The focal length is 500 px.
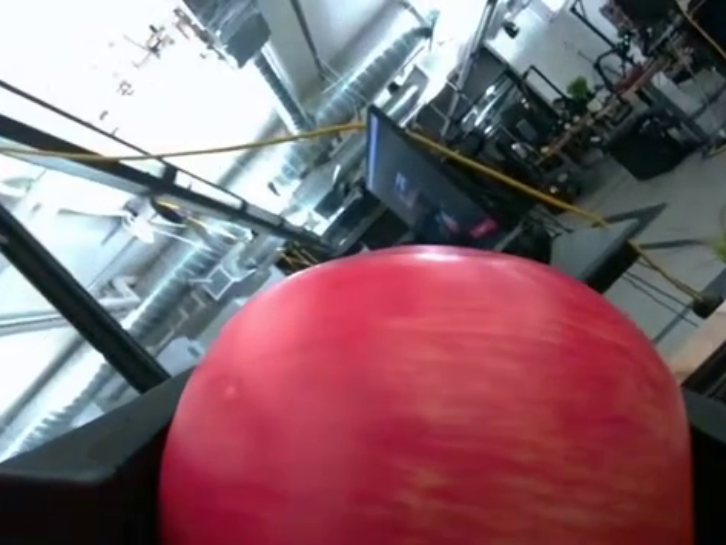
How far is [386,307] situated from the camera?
6.3 cm

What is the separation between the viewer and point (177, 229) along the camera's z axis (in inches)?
206.35

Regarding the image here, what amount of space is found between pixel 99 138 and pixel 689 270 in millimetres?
3288

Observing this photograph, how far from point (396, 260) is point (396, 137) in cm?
97.6

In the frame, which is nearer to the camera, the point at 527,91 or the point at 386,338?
the point at 386,338

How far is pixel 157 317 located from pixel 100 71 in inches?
129.96

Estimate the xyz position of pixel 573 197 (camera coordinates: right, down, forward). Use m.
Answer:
(2.546, -0.910, 5.996)

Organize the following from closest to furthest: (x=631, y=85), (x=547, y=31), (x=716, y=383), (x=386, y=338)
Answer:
(x=386, y=338) → (x=716, y=383) → (x=631, y=85) → (x=547, y=31)

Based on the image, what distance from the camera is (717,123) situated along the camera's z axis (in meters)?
4.440

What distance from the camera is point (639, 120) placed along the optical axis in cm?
481.6

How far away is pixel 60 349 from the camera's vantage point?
15.939ft

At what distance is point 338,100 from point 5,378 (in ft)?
13.854

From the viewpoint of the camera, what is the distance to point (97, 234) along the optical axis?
428.2 cm

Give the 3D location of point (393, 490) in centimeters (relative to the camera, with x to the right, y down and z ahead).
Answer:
(0.3, 2.4, 5.3)

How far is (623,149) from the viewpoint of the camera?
5007 mm

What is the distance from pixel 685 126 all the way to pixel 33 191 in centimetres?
533.8

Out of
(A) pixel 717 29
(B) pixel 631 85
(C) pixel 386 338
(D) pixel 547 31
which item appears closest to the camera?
(C) pixel 386 338

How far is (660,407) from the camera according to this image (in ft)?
0.206

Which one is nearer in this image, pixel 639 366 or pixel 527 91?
pixel 639 366

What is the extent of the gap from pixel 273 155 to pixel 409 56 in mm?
1983

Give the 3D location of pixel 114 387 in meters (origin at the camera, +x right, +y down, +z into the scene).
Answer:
(-2.737, 1.268, 5.417)

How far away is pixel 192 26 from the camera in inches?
124.92

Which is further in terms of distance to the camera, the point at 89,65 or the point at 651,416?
the point at 89,65
